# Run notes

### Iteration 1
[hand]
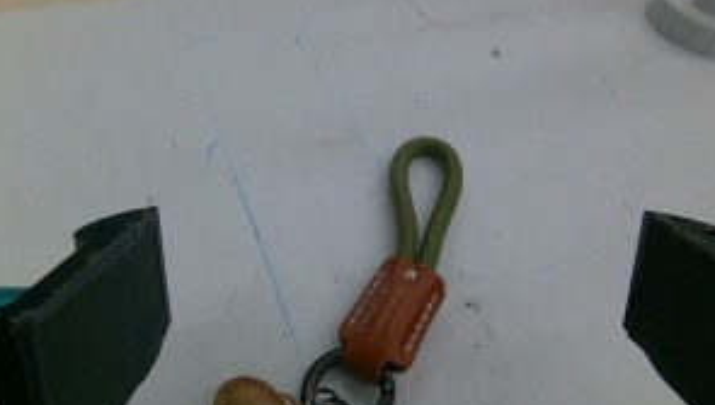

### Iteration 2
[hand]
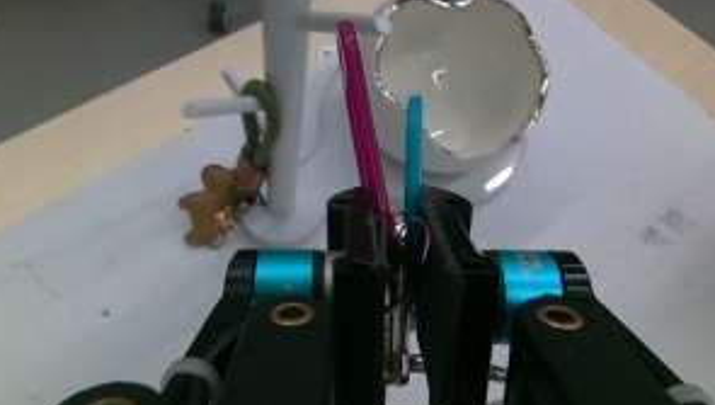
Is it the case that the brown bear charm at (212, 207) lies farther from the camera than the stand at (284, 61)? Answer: Yes
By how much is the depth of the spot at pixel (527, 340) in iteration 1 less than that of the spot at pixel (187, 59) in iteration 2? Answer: 0.285 meters
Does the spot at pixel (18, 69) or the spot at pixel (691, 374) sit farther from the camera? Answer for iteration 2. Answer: The spot at pixel (18, 69)
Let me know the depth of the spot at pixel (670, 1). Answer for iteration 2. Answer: 1.631 meters
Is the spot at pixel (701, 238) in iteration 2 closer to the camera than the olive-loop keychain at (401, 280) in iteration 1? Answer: No
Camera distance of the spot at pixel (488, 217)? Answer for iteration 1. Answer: 0.204 meters
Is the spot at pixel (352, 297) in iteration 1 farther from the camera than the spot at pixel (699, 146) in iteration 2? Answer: No
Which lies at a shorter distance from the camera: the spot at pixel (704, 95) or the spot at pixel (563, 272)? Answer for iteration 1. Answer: The spot at pixel (563, 272)
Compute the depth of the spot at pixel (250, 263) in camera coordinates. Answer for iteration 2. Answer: 0.086 meters
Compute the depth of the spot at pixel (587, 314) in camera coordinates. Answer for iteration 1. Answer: 0.182 meters
